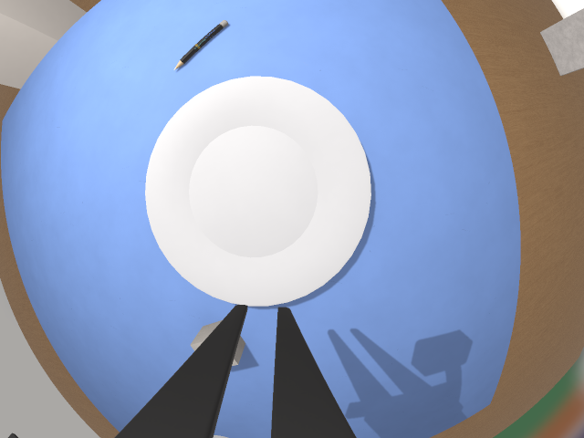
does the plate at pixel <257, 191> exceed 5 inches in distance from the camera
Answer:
Yes
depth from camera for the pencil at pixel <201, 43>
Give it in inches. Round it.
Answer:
Around 8 inches
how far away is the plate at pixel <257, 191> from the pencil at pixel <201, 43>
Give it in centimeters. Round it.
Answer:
Around 20 centimeters
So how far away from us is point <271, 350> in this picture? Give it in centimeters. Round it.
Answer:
Around 26 centimeters
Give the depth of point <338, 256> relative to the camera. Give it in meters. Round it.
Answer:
Around 0.22 meters
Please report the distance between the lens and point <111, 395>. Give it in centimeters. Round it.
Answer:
Around 31 centimeters
